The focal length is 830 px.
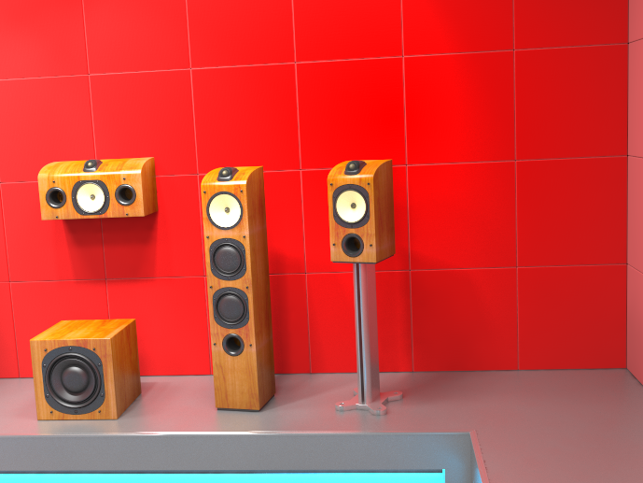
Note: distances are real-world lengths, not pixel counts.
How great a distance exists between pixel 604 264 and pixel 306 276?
4.57 feet

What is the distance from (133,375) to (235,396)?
1.75 feet

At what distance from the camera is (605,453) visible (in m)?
2.98

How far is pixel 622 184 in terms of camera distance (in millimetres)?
3814

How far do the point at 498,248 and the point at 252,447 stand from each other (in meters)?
1.48

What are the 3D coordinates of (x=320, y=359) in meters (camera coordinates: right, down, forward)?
(-0.01, 0.58, 4.06)

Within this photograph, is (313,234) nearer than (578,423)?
No

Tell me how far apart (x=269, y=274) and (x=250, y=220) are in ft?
2.01

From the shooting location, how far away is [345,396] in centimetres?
371

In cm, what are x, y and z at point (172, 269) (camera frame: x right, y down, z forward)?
(-73, 14, 405)

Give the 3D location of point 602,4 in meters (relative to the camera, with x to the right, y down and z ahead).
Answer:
(1.25, -1.05, 3.71)

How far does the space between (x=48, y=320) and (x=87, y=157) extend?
2.80 ft

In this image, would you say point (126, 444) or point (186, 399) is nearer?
point (126, 444)

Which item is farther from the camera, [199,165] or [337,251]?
[199,165]

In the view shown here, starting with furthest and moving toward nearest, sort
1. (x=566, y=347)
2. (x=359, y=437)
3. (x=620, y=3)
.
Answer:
(x=566, y=347) → (x=620, y=3) → (x=359, y=437)

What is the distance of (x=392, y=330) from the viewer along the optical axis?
13.1 feet

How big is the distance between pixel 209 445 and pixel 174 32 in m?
1.90

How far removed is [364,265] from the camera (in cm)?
346

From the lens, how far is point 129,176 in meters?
3.77

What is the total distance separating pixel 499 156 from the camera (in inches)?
151

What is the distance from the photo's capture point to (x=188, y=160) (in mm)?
3969

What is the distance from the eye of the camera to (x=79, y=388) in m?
3.53

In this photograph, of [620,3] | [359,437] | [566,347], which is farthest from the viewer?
[566,347]
